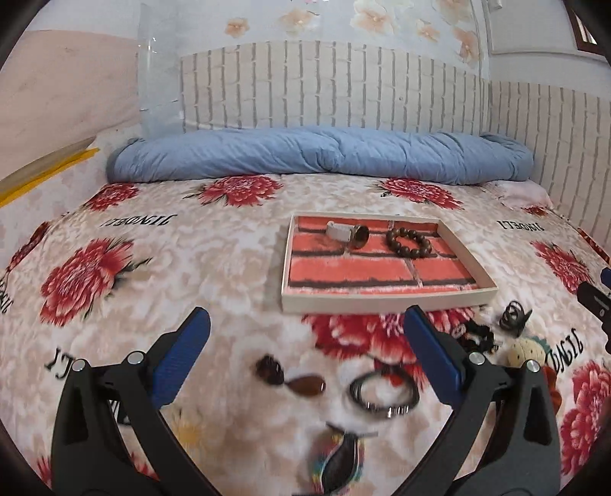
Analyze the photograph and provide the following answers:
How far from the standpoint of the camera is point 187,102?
100.1 centimetres

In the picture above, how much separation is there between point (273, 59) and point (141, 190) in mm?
880

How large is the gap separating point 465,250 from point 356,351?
0.297 meters

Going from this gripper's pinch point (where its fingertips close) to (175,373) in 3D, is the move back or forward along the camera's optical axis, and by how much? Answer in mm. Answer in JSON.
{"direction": "back", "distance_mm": 62}

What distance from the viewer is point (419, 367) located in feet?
0.717

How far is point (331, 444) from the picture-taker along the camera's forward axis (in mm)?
140

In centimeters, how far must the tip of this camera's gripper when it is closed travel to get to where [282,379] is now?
13.0

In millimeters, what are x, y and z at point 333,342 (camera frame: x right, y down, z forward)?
(32, 116, 257)

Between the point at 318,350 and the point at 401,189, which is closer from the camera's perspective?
the point at 318,350

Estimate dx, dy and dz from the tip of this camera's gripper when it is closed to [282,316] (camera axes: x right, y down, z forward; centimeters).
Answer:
(-2.9, 5.8, 15.7)

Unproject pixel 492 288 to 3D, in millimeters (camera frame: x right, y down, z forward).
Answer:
(286, 69, 273)

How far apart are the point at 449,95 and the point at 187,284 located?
1.516 m

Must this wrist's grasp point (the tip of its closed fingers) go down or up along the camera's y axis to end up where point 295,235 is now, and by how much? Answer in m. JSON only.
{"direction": "up", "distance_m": 0.049}

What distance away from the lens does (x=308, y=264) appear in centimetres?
37.5

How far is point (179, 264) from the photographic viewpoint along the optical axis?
365mm

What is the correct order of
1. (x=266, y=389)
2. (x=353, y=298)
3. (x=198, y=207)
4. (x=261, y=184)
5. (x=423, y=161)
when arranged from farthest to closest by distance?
(x=423, y=161) → (x=261, y=184) → (x=198, y=207) → (x=353, y=298) → (x=266, y=389)

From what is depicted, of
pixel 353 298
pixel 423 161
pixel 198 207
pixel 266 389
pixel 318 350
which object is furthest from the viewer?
pixel 423 161

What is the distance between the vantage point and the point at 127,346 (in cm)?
21.5

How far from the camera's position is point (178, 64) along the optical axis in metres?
0.862

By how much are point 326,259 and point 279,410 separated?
25.1 cm

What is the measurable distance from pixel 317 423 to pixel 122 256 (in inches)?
17.70

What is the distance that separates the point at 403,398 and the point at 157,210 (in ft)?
2.237

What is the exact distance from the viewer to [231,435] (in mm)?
155

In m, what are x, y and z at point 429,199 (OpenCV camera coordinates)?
(0.377, -0.132, 0.643)

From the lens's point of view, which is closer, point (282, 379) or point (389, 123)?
point (282, 379)

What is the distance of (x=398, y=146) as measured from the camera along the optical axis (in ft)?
2.653

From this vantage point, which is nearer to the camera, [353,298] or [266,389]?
[266,389]
